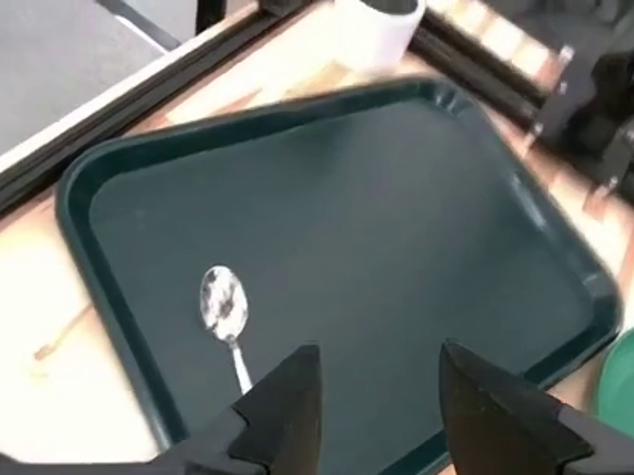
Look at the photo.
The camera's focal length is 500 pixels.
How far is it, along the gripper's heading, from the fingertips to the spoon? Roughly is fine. approximately 245 mm
